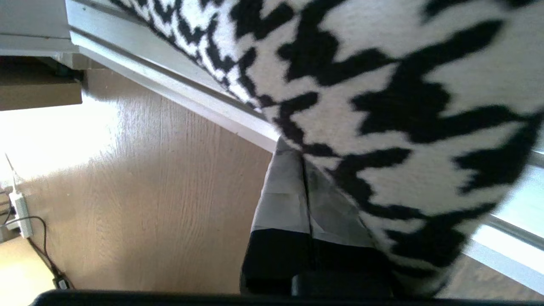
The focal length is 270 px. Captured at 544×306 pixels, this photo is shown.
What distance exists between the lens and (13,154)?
3.446ft

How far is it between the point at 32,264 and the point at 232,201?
1.367m

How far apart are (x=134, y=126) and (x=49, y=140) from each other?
476 mm

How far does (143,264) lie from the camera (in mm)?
612

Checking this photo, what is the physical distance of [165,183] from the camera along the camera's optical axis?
47.1 cm

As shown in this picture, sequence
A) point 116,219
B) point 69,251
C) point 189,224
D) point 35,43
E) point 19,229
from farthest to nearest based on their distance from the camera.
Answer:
point 19,229 > point 69,251 > point 116,219 > point 189,224 > point 35,43

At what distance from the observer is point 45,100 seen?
0.491 metres

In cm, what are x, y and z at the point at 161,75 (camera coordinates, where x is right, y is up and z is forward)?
(-12.0, 8.4, 29.2)

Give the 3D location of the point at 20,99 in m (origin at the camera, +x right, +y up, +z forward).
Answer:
(-0.432, 0.093, 0.461)

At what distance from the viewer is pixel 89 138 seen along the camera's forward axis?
60.3 cm

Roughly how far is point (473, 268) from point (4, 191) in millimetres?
1636

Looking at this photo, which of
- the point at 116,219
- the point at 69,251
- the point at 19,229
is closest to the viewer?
the point at 116,219

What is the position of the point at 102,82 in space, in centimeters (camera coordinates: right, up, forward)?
(-31.8, 13.3, 50.3)

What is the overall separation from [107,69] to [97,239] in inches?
19.66

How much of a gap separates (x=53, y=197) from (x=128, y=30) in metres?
0.854

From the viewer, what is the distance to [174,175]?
1.473ft

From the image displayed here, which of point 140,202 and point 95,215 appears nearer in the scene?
point 140,202

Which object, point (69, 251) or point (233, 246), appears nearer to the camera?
point (233, 246)

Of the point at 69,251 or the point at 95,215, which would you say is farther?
the point at 69,251

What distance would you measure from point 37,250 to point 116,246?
2.975 ft

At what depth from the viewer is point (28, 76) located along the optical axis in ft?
1.601

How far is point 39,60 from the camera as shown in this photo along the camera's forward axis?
0.535 metres

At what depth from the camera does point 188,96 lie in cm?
28.0
